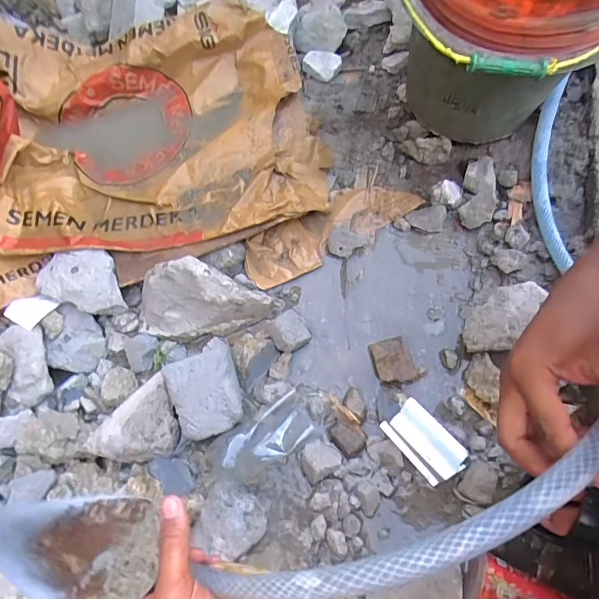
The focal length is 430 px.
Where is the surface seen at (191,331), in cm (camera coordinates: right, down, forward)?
(-15.2, 4.4, 59.9)

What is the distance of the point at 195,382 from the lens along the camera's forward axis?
20.51 inches

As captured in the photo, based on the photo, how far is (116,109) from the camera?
0.74 meters

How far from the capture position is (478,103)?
0.56 m

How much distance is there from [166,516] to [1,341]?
42.2 cm

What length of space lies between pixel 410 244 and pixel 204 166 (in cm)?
33.2

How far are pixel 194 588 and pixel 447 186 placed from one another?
56.9 cm

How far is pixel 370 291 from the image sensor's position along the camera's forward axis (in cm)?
60.4

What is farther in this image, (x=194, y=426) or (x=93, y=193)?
(x=93, y=193)

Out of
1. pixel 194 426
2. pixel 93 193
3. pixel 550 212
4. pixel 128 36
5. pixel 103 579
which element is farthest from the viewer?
pixel 128 36

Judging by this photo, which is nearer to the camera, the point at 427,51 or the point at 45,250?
the point at 427,51

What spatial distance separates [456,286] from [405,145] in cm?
23.8

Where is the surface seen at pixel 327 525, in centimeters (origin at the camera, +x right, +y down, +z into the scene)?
(3.3, 26.4, 49.9)

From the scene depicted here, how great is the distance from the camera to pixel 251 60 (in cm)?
70.5

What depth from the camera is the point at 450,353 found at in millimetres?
547

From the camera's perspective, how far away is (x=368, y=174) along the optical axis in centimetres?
67.8

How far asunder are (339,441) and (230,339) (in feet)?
0.67

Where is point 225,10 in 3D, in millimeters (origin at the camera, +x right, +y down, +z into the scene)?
(-120, -470, 697)

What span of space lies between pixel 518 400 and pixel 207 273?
389mm

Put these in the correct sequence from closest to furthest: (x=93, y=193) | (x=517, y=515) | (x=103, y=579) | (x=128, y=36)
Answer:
(x=517, y=515) → (x=103, y=579) → (x=93, y=193) → (x=128, y=36)

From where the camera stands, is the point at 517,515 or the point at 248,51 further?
the point at 248,51

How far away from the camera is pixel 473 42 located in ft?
1.56

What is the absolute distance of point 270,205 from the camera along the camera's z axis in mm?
624
